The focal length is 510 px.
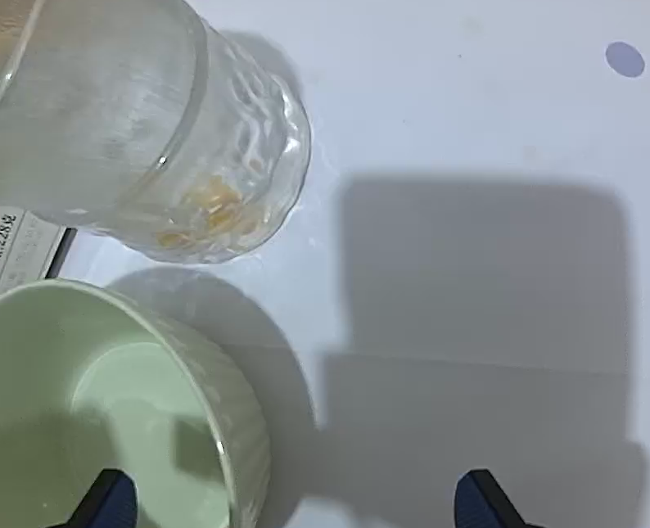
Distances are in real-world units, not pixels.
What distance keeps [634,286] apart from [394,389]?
0.085 m

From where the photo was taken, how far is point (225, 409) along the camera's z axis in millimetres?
125

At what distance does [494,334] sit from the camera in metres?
0.148

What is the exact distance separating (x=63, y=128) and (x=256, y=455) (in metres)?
0.106

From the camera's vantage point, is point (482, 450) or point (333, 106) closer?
point (482, 450)

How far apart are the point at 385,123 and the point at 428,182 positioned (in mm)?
25

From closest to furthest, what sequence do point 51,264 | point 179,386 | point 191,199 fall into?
point 191,199 < point 179,386 < point 51,264

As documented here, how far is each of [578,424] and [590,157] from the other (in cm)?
8.4

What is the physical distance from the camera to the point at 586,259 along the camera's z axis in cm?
14.2

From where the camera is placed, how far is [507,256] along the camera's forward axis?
14.9cm

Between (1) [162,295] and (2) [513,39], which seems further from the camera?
(1) [162,295]

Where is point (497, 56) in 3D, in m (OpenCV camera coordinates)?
(0.058, -0.072, 0.155)

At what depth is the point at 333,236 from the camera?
0.163 meters

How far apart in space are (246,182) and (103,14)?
0.071 metres

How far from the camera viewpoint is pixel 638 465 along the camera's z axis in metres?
0.130

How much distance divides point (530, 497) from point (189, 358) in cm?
11.3

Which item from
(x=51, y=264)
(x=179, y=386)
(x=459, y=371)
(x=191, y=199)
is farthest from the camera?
(x=51, y=264)

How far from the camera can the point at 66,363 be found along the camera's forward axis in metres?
0.168

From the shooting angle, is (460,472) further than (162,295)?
No

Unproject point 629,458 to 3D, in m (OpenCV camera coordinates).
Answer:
(0.099, 0.057, 0.131)

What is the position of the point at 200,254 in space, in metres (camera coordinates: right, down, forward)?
(-0.040, -0.004, 0.161)

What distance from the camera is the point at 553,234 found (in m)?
0.146

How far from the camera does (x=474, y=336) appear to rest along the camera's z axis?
0.489 ft
